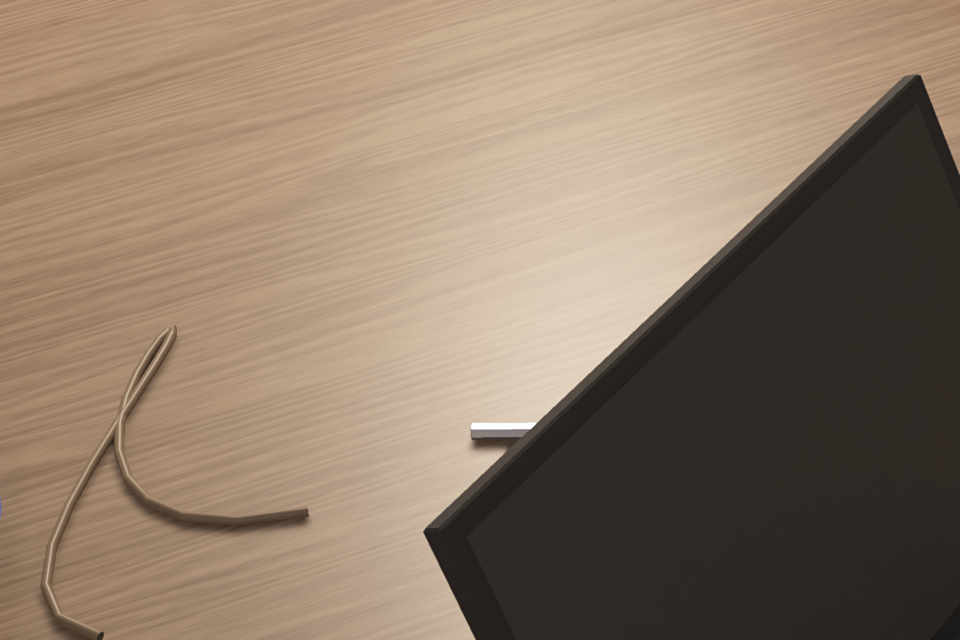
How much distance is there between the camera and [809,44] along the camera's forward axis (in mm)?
1509

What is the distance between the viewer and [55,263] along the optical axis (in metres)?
1.393

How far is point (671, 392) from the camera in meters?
1.021

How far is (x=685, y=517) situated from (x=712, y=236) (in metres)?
0.374

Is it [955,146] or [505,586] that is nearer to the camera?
[505,586]

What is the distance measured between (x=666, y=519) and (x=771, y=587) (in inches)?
2.50

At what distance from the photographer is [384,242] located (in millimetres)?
1390

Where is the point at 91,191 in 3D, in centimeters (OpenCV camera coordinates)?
(-19.6, -6.5, 144.0)

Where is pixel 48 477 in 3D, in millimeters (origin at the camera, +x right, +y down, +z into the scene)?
(-191, 70, 1265)

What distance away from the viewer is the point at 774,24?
5.009ft

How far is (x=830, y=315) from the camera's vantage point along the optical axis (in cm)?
108.7

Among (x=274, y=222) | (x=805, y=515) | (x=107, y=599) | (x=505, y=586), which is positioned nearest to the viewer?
(x=505, y=586)

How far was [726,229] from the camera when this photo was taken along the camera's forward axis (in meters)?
1.382

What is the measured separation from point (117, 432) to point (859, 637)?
14.46 inches

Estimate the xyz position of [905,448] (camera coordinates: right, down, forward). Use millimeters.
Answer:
(166, 50, 1116)

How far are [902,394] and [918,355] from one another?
1.9 cm

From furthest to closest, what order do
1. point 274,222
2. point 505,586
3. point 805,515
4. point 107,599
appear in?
point 274,222, point 107,599, point 805,515, point 505,586

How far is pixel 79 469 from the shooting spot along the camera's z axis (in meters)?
1.268

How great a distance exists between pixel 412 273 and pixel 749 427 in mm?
350

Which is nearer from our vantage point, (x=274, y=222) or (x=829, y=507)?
(x=829, y=507)

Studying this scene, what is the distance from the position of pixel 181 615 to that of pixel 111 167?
0.340 metres

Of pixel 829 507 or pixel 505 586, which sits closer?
pixel 505 586

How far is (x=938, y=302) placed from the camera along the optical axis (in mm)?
1136
